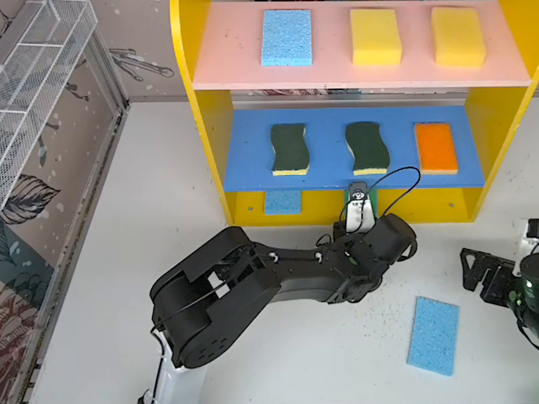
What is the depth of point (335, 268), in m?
0.654
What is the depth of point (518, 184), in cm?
106.4
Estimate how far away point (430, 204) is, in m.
1.012
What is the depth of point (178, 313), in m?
0.492
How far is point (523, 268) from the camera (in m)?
0.635
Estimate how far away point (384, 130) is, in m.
0.967
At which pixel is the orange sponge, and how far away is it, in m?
(436, 144), 0.933 m
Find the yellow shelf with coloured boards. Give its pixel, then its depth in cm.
(295, 106), 125.5 cm
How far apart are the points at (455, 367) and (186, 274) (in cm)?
53.8
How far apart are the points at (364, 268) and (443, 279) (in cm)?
27.3
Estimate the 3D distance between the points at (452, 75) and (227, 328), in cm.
45.8
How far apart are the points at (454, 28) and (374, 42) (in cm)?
12.9
